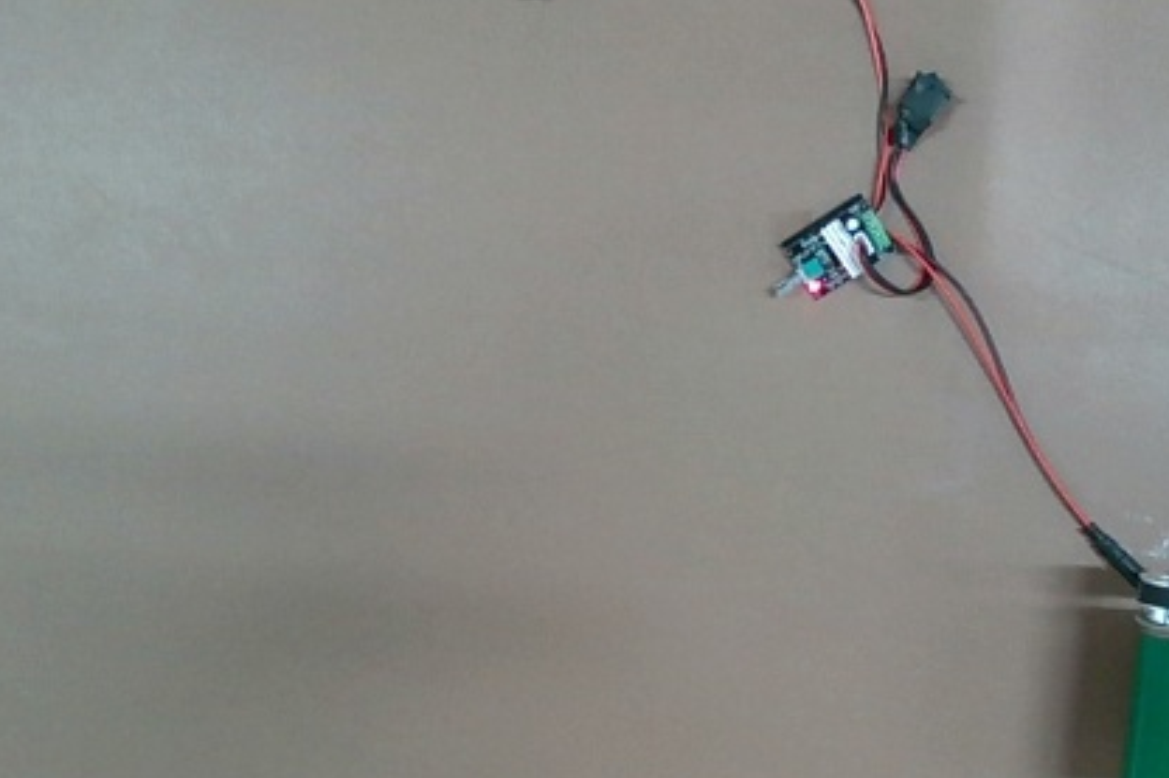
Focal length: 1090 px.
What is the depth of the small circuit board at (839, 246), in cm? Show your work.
True size ≈ 6.2 cm
Edges: (776, 288), (878, 222)
Size in the image = sqrt((878 - 776)^2 + (288 - 222)^2) = 121 px
Depth = focal length * true size / size in the image = 1090 * 6.2 / 121 = 55.9 cm
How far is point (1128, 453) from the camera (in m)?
0.584
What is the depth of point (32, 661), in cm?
58.1
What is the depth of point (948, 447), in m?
0.582
